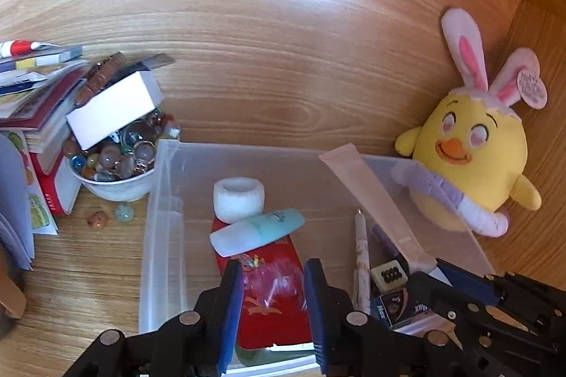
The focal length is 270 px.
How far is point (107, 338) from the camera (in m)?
0.06
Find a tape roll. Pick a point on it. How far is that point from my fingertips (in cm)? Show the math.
Where the fingertips would meet: at (275, 269), depth ≈ 13.1 cm
Tape roll: at (238, 198), depth ≈ 19.0 cm
Ahead = object depth - fingertip depth = 19.0 - 13.1 = 5.9 cm
Right of the fingertips ≈ -2.6 cm
Down from the fingertips ≈ -3.6 cm
Straight-line distance = √(ahead² + right² + down²) = √(5.9² + (-2.6)² + (-3.6)²) = 7.4 cm
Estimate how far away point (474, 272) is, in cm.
18.6
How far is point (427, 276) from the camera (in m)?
0.14
